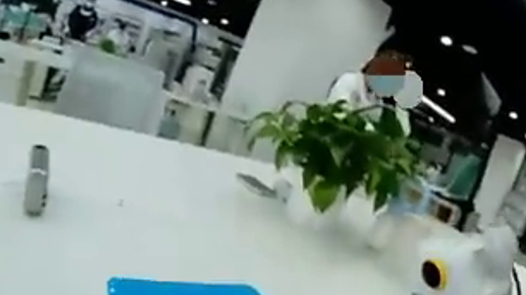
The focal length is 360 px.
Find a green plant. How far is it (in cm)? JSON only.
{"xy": [344, 148], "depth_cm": 73.6}
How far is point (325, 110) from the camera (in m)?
0.827
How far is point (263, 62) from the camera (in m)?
3.424
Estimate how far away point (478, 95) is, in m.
1.766
